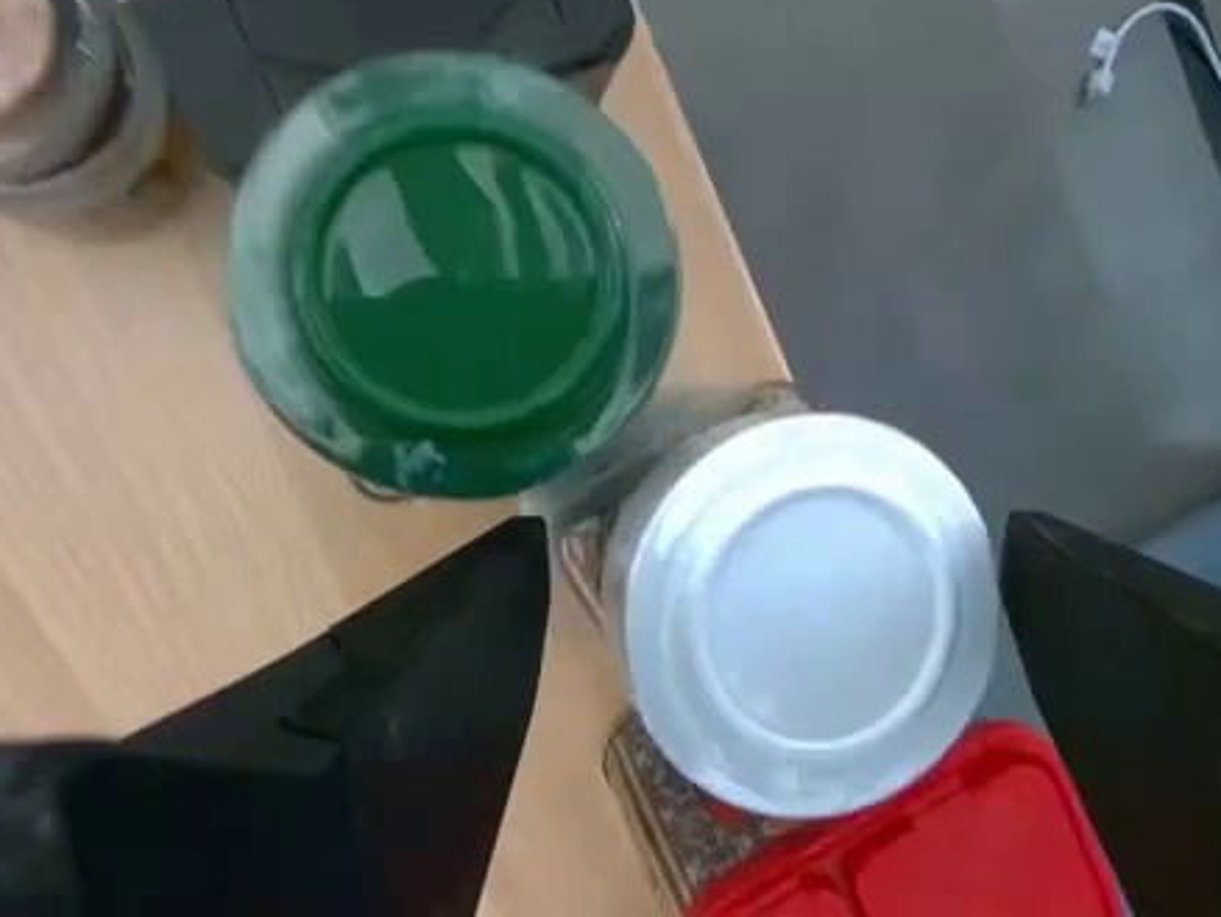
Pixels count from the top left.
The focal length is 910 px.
(1) If you swept your eyes up from the bottom edge of the picture, which of the green-lidded jar or the white cap at pixel (812, 625) would you come to first?
Solution: The white cap.
(2) Which way in the image would the white cap at pixel (812, 625) need to slide to cover the green-lidded jar, right or left?
Solution: Left.
(3) Splitting the image with a vertical line between the white cap at pixel (812, 625) and the green-lidded jar, is the green-lidded jar in the right or left part?
Solution: Left.
